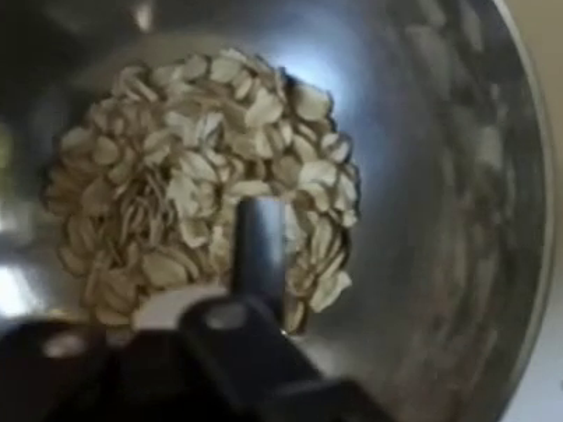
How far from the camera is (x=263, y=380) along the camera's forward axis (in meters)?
0.11

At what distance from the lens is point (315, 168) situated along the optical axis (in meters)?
0.20

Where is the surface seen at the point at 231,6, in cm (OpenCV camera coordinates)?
(-1.0, -4.0, 19.7)

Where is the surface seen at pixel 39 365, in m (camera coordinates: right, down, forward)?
(-0.026, 0.017, 0.112)

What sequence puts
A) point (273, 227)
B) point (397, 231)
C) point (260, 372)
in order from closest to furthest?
point (260, 372) < point (273, 227) < point (397, 231)

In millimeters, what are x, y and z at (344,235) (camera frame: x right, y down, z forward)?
(12, 5, 198)

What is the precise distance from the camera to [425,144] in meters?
0.18

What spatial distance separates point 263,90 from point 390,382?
0.06m

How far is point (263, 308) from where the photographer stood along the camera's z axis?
12.9 cm

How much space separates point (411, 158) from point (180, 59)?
0.169ft

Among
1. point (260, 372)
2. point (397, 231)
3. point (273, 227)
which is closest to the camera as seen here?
point (260, 372)

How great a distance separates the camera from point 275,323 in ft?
0.41

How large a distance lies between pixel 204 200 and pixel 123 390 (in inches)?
3.45

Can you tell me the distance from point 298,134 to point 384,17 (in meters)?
0.03

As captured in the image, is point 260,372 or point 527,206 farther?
point 527,206

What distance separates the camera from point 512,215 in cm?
16.0

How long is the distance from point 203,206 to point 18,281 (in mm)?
39

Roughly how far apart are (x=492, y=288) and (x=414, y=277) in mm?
25

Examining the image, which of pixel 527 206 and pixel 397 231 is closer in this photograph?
pixel 527 206

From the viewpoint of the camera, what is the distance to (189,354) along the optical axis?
0.12m

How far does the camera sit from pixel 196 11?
198 millimetres

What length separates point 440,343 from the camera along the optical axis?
17.4cm
